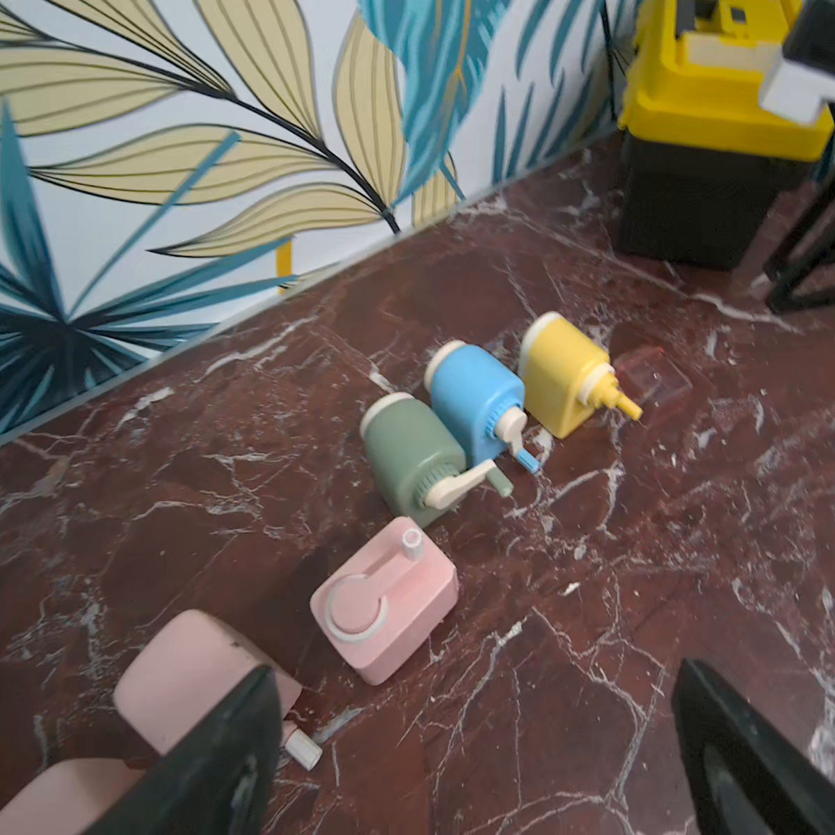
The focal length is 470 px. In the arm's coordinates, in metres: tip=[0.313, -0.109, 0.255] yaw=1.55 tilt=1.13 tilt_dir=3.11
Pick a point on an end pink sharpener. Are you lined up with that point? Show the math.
End pink sharpener: at (388, 595)
Where the gripper would land if lowered straight down: (475, 764)
Offset right in the picture ≈ -0.052 m
Offset up in the picture ≈ 0.072 m
Picture right, in the arm's axes = (cos(yaw), sin(yaw)) = (cos(1.55), sin(1.55)) = (0.021, 1.000)
Picture up, in the arm's axes = (-sin(yaw), cos(yaw)) = (-1.000, 0.021)
Move = offset right × picture right + offset up × picture up = -0.052 × (0.021, 1.000) + 0.072 × (-1.000, 0.021) = (-0.073, -0.050) m
Target = tip + move = (0.313, -0.109) + (-0.073, -0.050) = (0.240, -0.159) m
Distance to move = √((-0.073)² + (-0.050)²) = 0.088 m
Lined up (within 0.02 m)? 0.088 ≥ 0.02, so no
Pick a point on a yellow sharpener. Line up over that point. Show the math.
Yellow sharpener: at (569, 378)
Where the gripper would land if lowered straight down: (475, 764)
Offset right in the picture ≈ 0.072 m
Offset up in the picture ≈ 0.224 m
Picture right, in the arm's axes = (cos(yaw), sin(yaw)) = (cos(1.55), sin(1.55)) = (0.021, 1.000)
Picture up, in the arm's axes = (-sin(yaw), cos(yaw)) = (-1.000, 0.021)
Move = offset right × picture right + offset up × picture up = 0.072 × (0.021, 1.000) + 0.224 × (-1.000, 0.021) = (-0.222, 0.077) m
Target = tip + move = (0.313, -0.109) + (-0.222, 0.077) = (0.091, -0.032) m
Distance to move = √((-0.222)² + 0.077²) = 0.235 m
Lined up already (within 0.02 m)? 0.235 ≥ 0.02, so no
